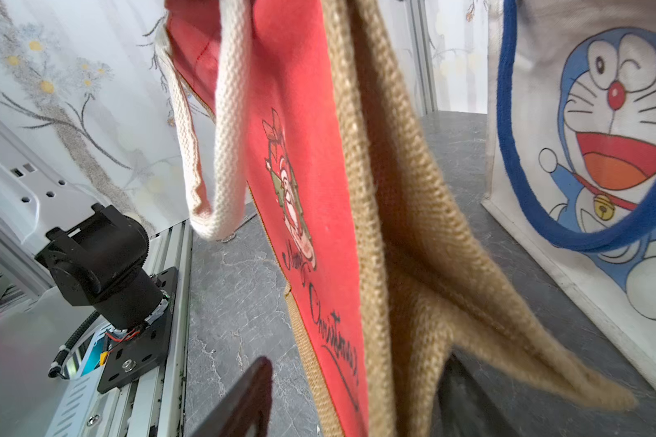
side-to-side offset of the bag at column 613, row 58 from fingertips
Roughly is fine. Probably 16cm to the right.
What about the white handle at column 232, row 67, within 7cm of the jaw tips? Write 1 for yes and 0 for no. 0
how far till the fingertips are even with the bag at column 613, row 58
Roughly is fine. It's 13cm.
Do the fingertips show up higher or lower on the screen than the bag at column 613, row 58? In the image, the fingertips appear lower than the bag at column 613, row 58.
